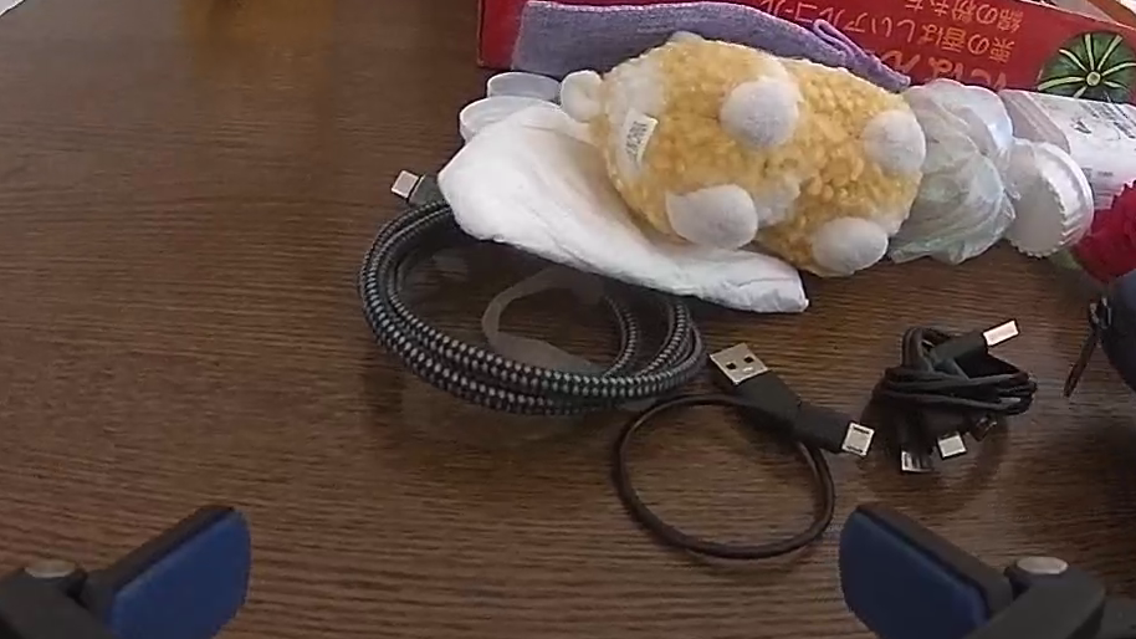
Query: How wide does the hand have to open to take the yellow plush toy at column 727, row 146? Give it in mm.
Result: about 52 millimeters
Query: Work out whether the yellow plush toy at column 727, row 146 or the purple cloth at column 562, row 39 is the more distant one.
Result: the purple cloth
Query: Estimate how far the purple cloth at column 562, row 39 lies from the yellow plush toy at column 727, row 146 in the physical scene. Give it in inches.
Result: about 4.4 inches
